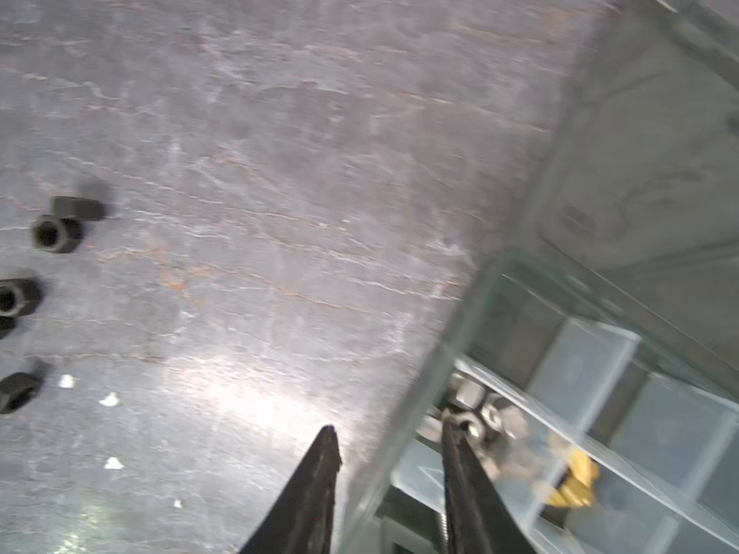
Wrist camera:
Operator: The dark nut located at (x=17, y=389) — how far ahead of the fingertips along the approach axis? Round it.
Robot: 8 cm
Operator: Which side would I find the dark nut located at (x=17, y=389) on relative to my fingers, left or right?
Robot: left
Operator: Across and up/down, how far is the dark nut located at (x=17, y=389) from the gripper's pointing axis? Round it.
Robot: left: 23 cm, down: 6 cm
